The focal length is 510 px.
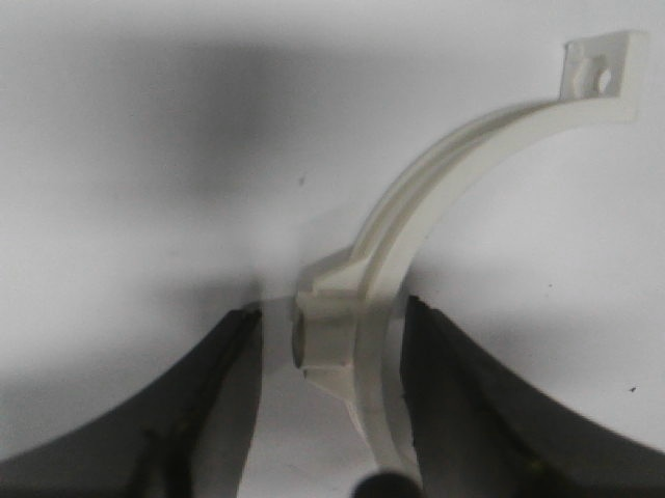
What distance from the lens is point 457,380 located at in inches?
3.59

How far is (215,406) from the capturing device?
8.3 cm

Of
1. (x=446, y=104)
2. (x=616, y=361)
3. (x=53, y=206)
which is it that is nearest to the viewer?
(x=53, y=206)

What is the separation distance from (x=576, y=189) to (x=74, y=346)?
0.137 meters

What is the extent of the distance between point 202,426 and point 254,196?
58 millimetres

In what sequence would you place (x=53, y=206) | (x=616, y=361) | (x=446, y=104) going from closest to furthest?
(x=53, y=206) → (x=446, y=104) → (x=616, y=361)

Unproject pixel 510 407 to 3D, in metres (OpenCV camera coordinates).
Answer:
(0.027, 0.027, 0.078)

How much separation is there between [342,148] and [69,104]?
61 mm

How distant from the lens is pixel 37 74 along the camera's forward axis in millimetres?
105

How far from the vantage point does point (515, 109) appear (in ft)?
0.446

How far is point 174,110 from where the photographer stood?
114mm

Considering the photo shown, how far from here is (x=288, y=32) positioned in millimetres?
118

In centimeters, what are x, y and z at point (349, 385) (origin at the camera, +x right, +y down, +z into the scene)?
(0.4, 3.8, 12.2)

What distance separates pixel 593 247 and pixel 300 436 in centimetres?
10.1

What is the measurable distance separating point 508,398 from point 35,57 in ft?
0.362

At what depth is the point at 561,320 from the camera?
154 millimetres

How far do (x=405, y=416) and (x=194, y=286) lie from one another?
0.217 feet

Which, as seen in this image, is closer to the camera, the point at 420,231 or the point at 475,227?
the point at 420,231

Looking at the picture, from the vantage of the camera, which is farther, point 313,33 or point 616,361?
point 616,361

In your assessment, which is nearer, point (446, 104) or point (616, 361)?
point (446, 104)

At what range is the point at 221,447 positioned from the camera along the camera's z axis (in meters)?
0.090

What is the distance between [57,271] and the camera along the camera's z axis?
0.113 meters

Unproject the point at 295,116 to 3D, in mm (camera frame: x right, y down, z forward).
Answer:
(-9, -26, 122)
